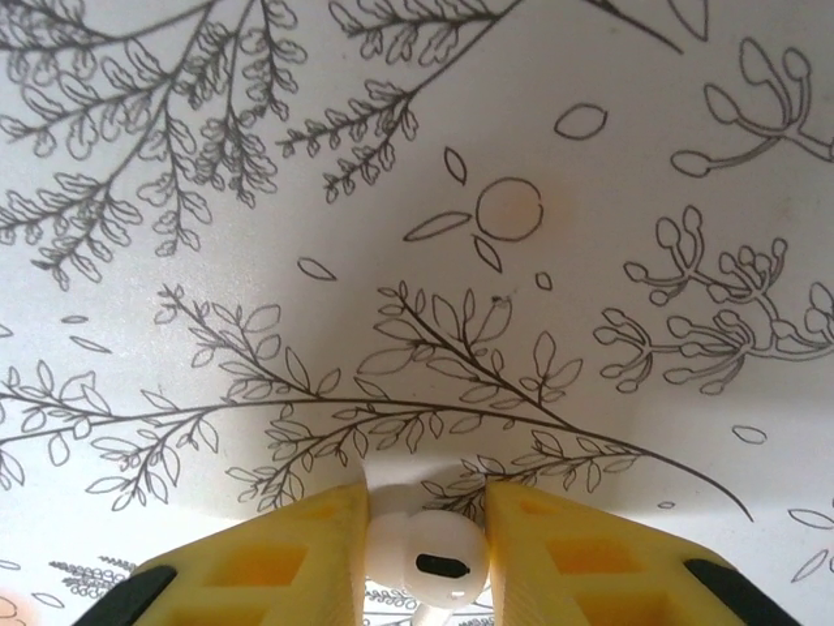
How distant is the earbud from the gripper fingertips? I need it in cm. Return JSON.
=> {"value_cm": 1.1}
